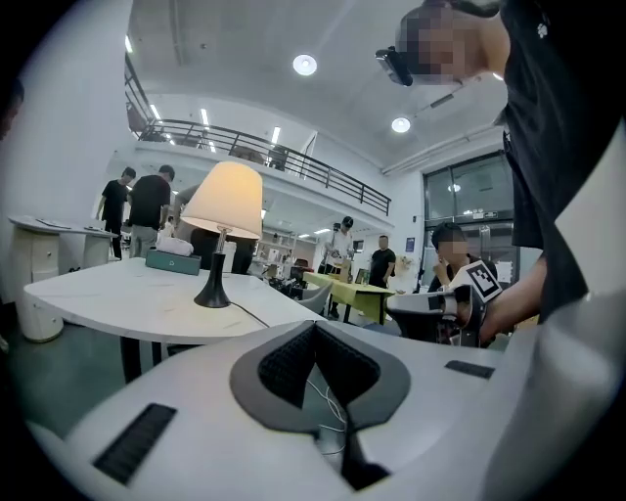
Roughly how far is the lamp at (x=223, y=201) from the spot at (x=405, y=272) in the actual scene, in meters? Roughly is fine.

4.6

Need depth of the spot at (x=336, y=313) from the camera. In meters, please. Roughly is fine.

2.5

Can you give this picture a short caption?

Lit lamp in a busy workspace

How far away does the spot at (x=442, y=179) sit from the point where this was shot, in meters? Roughly is fine.

3.2

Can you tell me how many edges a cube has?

A cube has 12 edges.

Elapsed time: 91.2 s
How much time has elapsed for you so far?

The elapsed time is 91.2 seconds.

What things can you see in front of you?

I can see a table lamp, a white table, a dark green box, several people, a table with a yellow-green cover, ceiling lights and a balcony railing.

Estimate the distance from the camera to the lamp at (x=223, y=201). In meters, please. Roughly is fine.

0.3

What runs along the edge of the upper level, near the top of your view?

A dark railing

